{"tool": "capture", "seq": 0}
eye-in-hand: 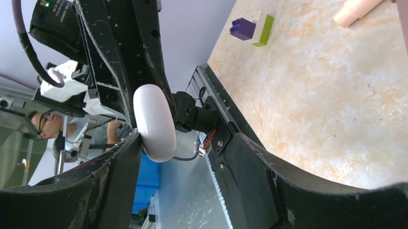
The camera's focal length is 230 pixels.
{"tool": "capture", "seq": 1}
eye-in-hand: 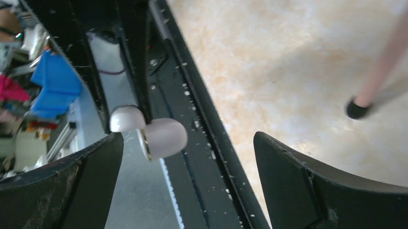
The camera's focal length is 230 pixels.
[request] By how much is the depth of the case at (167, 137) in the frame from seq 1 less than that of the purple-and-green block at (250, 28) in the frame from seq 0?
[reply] 33.0 centimeters
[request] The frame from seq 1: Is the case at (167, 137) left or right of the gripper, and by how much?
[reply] left: 1.4 centimeters
